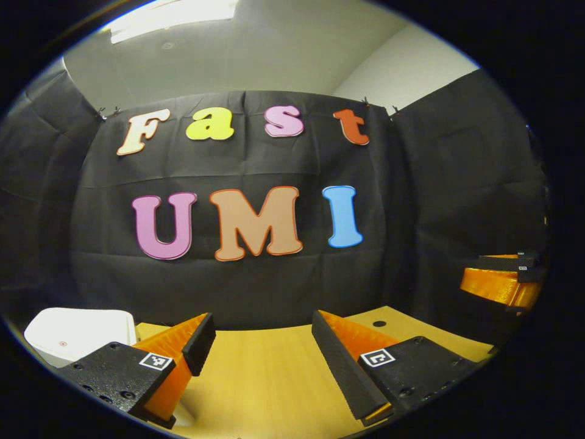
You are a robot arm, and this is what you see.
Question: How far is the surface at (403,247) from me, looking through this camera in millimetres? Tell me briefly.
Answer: The camera is 787 mm from the surface at (403,247).

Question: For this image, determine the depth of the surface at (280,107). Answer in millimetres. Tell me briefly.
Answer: Close to 882 mm.

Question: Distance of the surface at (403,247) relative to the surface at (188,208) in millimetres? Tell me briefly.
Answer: They're about 980 mm apart.

